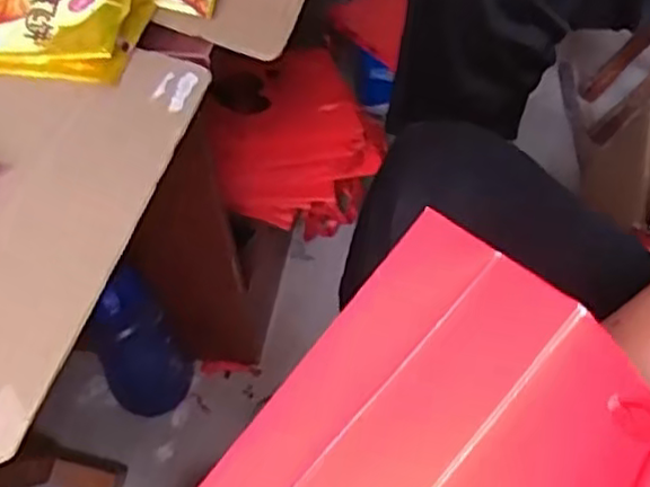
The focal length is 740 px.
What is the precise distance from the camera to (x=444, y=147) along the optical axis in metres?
0.438

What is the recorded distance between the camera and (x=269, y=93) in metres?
1.010

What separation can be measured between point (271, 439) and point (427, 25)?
624 millimetres

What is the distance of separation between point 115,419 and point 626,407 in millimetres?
764

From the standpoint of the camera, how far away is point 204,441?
86.9 centimetres

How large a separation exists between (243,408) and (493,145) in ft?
1.813

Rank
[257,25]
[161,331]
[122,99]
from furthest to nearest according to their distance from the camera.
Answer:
[161,331] > [257,25] > [122,99]

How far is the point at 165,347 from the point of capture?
85.5 cm

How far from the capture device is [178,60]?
1.888 feet

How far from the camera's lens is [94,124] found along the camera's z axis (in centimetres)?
52.8

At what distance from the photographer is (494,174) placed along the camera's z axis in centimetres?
44.5

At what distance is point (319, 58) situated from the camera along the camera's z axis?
103.6cm

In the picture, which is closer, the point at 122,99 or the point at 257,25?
the point at 122,99

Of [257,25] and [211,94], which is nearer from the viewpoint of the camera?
[257,25]

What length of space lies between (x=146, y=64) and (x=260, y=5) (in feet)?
0.406

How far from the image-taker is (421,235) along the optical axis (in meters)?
0.261

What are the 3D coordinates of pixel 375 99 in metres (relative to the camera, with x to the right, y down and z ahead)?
(0.085, -0.219, 1.168)

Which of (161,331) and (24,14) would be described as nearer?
(24,14)

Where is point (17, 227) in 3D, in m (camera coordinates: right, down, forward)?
(-0.174, -0.007, 0.464)

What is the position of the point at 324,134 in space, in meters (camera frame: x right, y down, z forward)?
(0.006, -0.136, 0.974)

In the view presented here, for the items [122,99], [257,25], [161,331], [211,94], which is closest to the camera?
[122,99]

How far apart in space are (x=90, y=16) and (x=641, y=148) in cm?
63.5

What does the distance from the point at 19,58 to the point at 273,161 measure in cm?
40.6
